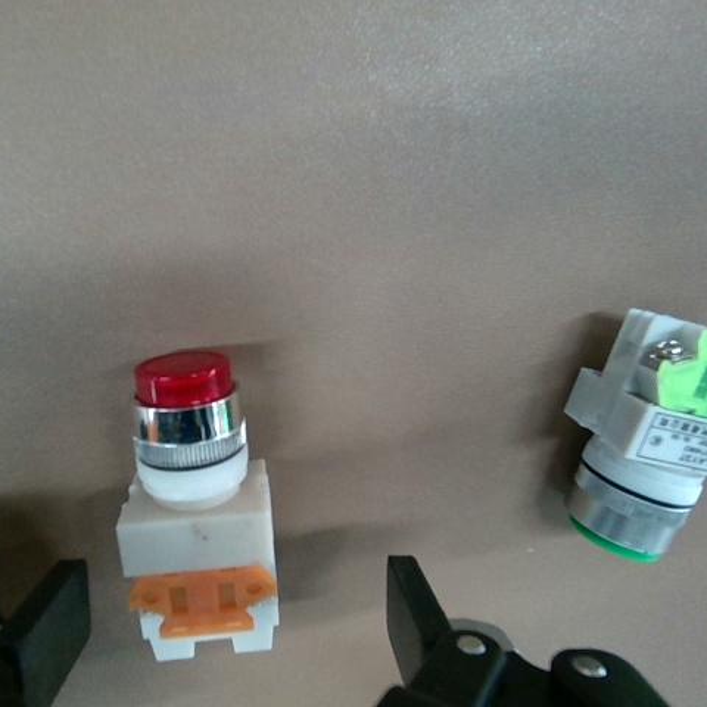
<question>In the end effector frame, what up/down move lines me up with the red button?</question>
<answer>0.061m up relative to the gripper axis.</answer>
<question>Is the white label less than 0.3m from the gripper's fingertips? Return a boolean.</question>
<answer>True</answer>
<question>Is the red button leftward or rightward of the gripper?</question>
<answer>My answer: left.</answer>
